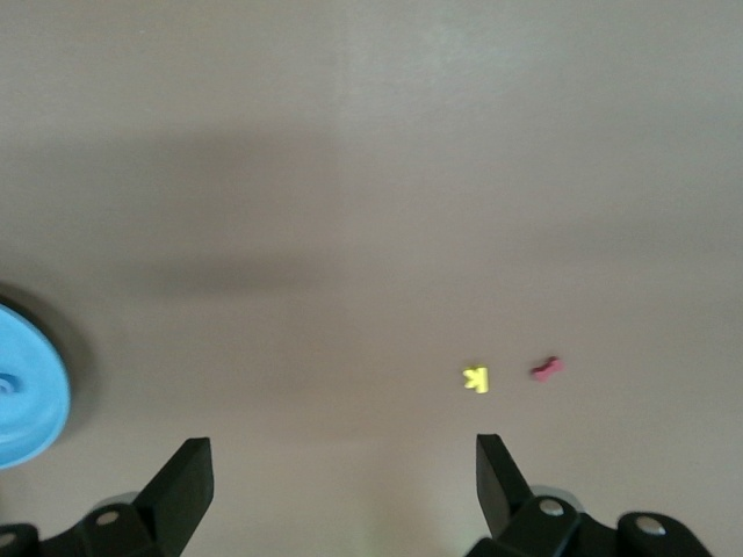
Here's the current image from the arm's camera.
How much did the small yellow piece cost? I can't tell what the yellow piece cost from a photo.
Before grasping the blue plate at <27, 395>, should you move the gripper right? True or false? false
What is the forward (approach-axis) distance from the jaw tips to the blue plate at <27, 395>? ~271 mm
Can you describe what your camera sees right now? I see a plain, greyish-beige surface with soft shadows across it. A blue round object is partly in view at the left edge, and a small yellow piece and a small pinkish-red piece lie near each other right of centre. My two black gripper fingers show at the bottom.
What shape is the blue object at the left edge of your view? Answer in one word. Round
